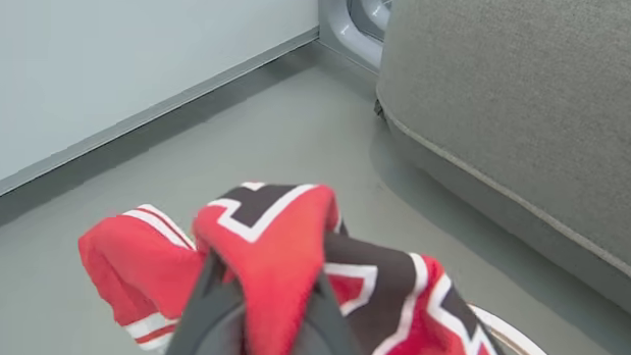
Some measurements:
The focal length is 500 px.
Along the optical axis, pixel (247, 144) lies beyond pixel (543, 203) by 10.0in.
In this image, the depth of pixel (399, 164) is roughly 26.8in.
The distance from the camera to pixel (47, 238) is 23.4in.
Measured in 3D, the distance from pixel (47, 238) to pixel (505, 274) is 21.8in.
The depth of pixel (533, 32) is 16.2in.
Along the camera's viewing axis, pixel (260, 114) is 30.1in out.
